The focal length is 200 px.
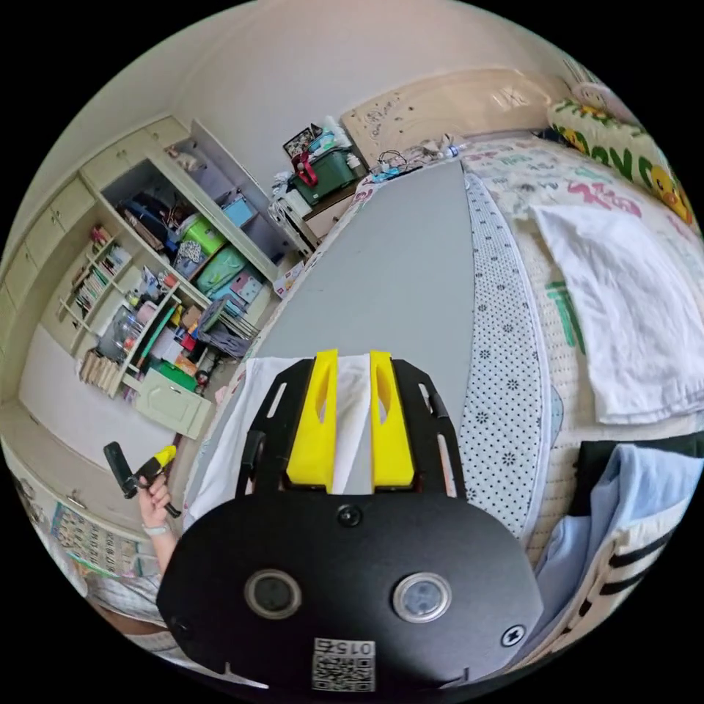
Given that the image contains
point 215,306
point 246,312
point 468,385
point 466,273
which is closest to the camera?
point 468,385

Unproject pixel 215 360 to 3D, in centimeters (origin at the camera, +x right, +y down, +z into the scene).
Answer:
(-237.5, -1.8, 310.1)

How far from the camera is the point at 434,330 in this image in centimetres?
38.8

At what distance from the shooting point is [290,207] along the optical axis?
6.983ft

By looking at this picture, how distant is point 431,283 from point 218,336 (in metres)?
2.699

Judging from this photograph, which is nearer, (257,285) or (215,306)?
(215,306)

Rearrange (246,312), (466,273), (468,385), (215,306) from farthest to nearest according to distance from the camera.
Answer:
(246,312) → (215,306) → (466,273) → (468,385)

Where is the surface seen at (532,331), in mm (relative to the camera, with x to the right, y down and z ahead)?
(312, -51, 278)

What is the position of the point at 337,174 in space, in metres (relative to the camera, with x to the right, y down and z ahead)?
(-0.184, -2.166, 1.824)

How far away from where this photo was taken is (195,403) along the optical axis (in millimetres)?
2393

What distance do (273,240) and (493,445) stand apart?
14.537ft

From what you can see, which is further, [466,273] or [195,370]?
[195,370]

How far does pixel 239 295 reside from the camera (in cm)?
294.0

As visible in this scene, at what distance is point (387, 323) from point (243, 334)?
2858 mm

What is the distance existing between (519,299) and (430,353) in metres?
0.217

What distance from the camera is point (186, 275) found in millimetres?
2224

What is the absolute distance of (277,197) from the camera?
2.030 metres

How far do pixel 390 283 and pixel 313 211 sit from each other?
2.382 m

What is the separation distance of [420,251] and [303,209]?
2.494 m

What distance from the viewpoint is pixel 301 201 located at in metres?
2.184

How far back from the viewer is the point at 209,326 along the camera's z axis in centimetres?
201.8

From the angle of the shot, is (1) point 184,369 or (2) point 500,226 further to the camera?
(1) point 184,369

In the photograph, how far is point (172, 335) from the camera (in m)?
2.422
